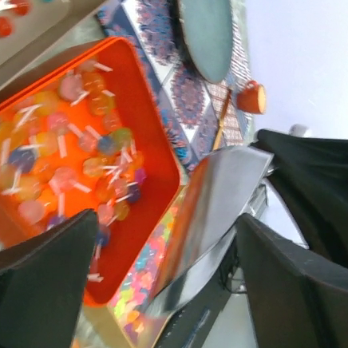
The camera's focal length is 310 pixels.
Question: If you want to line up with the orange tin at [60, 158], is it a left or a right move?
Answer: Left

Question: How far ahead, along the approach direction, is the orange tin at [60, 158] from the gripper fingers? Give it in centimeters.
Answer: About 11.9 cm

